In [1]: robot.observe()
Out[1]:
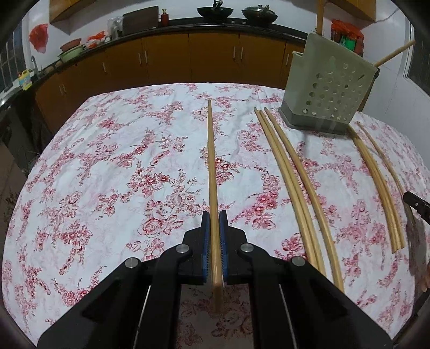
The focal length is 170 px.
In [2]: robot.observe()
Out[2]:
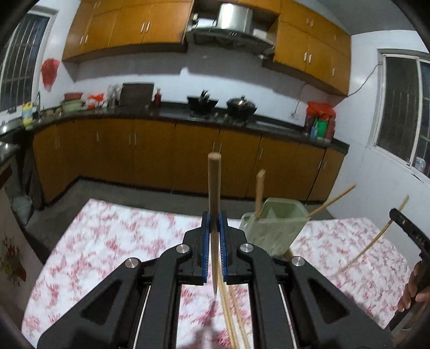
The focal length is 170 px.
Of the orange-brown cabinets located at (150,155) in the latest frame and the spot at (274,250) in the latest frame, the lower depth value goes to the spot at (274,250) in the latest frame.
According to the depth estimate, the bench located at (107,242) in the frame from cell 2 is 12.1 in from the camera.
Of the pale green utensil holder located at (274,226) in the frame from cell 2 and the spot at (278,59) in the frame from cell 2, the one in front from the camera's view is the pale green utensil holder located at (274,226) in the frame from cell 2.
